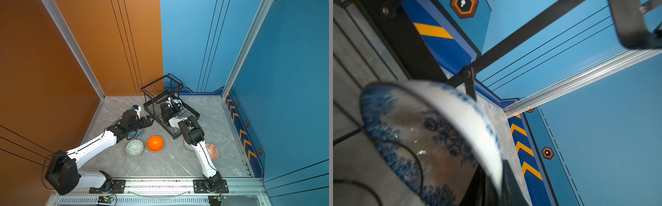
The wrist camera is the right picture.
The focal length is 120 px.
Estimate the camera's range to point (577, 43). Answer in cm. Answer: 34.0 cm
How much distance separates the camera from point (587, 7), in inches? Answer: 10.1 in
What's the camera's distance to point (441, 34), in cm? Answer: 22.4 cm
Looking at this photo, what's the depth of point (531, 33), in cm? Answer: 10.2 cm
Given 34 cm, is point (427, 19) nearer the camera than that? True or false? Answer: true
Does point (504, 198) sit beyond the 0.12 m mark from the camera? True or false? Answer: false
